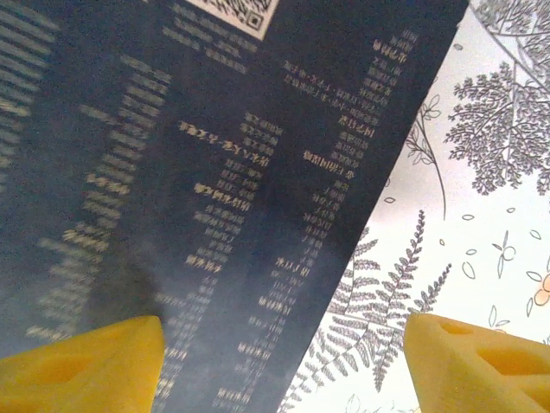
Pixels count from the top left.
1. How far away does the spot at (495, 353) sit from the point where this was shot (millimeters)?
About 70 millimeters.
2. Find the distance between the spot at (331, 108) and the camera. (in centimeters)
It's 10 centimeters away.
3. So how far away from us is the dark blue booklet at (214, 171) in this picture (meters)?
0.10 meters from the camera.
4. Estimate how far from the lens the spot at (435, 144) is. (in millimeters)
Looks like 124 millimeters.
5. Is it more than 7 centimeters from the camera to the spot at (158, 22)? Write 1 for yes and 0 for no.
1
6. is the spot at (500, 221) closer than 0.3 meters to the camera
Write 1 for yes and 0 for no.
1
